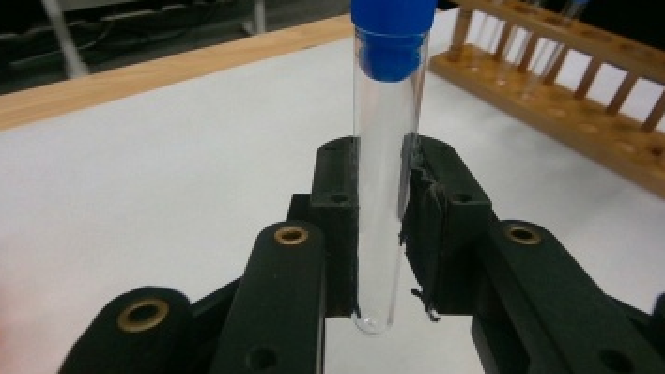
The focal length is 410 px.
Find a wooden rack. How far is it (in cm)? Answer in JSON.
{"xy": [654, 158], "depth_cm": 31.2}
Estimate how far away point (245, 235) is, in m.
0.249
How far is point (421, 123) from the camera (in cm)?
35.6
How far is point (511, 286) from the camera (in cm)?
6.0
